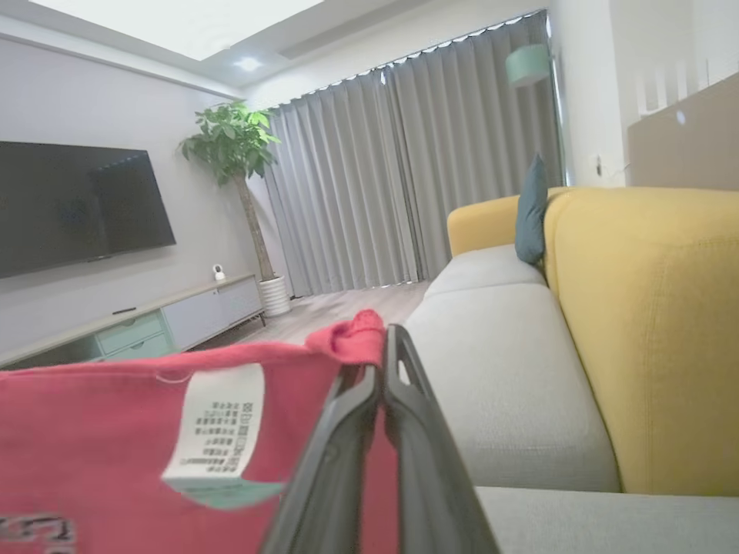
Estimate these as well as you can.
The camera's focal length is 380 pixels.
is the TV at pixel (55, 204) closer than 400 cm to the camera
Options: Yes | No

Yes

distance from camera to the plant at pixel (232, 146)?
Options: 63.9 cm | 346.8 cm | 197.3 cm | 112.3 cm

346.8 cm

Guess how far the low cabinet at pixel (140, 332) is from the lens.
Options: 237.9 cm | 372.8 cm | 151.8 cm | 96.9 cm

237.9 cm

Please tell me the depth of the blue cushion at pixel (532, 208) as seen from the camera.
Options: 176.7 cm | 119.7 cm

176.7 cm

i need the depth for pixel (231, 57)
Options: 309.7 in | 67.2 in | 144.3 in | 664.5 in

144.3 in

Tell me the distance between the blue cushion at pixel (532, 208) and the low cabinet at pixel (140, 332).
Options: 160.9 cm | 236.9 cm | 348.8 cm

236.9 cm

